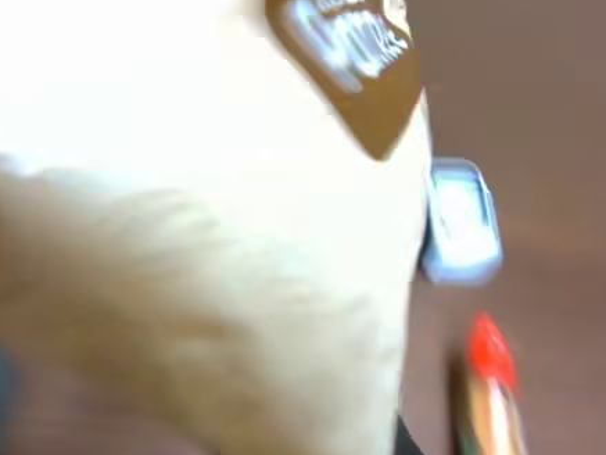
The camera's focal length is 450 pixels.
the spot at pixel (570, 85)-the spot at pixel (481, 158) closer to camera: spot at pixel (570, 85)
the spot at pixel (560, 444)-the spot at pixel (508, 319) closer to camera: spot at pixel (560, 444)
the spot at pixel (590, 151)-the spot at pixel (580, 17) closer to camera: spot at pixel (580, 17)
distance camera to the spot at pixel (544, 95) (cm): 55.7
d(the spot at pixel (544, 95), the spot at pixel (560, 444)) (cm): 41.1
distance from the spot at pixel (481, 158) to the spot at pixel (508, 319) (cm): 23.2
